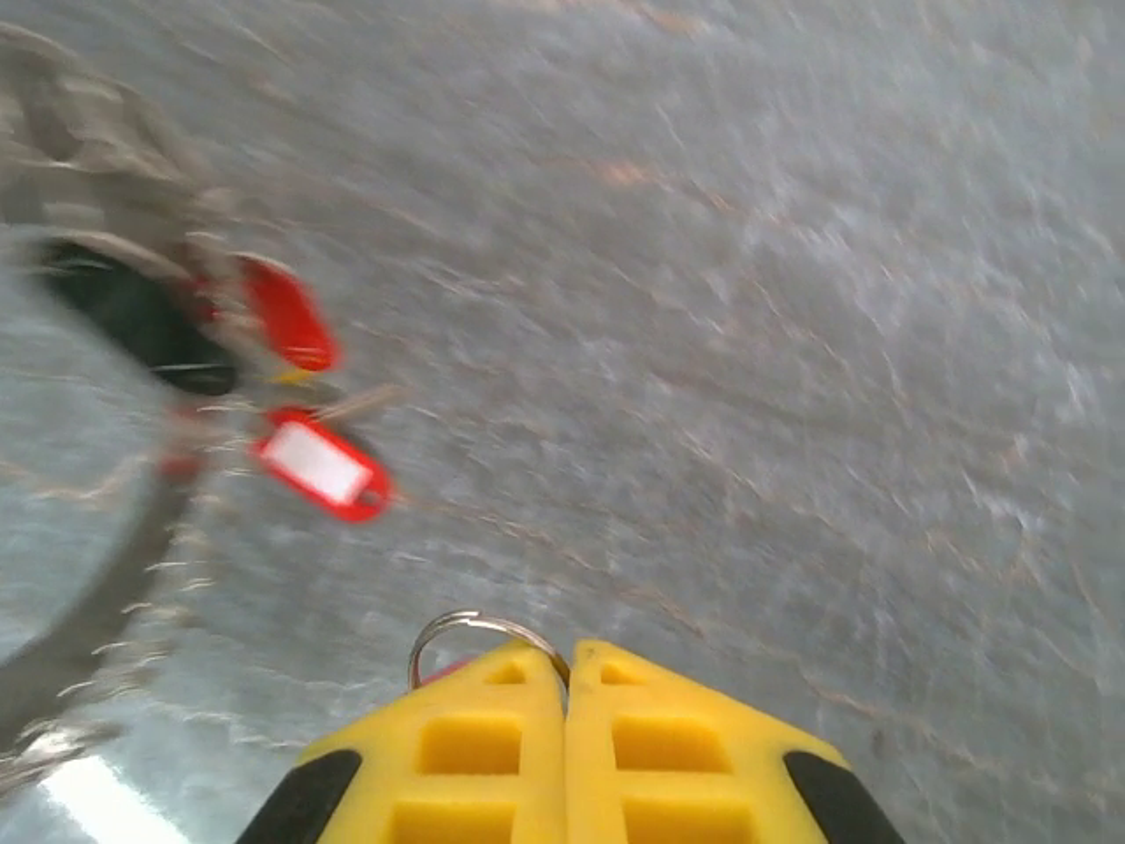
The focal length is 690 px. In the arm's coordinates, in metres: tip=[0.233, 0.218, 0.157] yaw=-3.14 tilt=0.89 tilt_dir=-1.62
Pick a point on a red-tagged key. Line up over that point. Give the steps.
Red-tagged key: at (303, 452)
Spot straight below the gripper: (543, 710)
Gap right in the picture ≈ -0.082 m
Gap up in the picture ≈ 0.078 m
Picture right, in the arm's axes = (cos(yaw), sin(yaw)) = (cos(-3.14), sin(-3.14)) = (-1.000, -0.002)
Picture up, in the arm's axes = (-sin(yaw), cos(yaw)) = (0.002, -1.000)
Move = gap right × picture right + gap up × picture up = -0.082 × (-1.000, -0.002) + 0.078 × (0.002, -1.000) = (0.082, -0.078) m
Target = tip + move = (0.233, 0.218) + (0.082, -0.078) = (0.315, 0.140) m
Length of the move = √(0.082² + (-0.078)²) = 0.113 m
Lined up before moving (within 0.02 m)? 0.113 ≥ 0.02, so no
